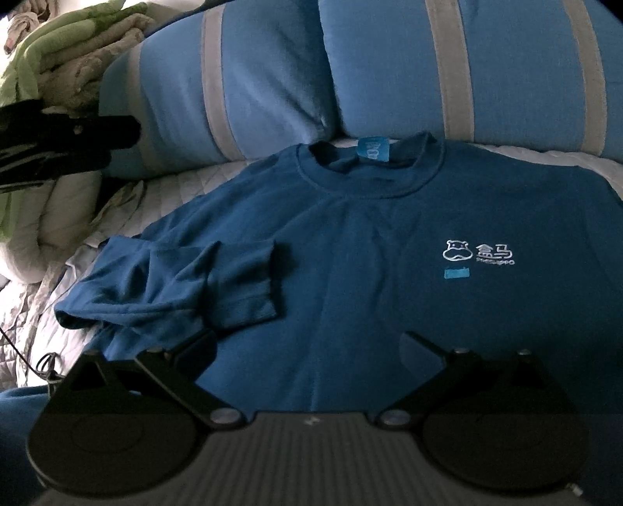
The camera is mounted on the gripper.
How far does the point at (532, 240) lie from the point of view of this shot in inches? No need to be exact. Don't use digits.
Seven inches.

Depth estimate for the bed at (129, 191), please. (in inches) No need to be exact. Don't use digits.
Twenty-one inches.

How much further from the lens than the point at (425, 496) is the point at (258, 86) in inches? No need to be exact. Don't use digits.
Thirteen inches.

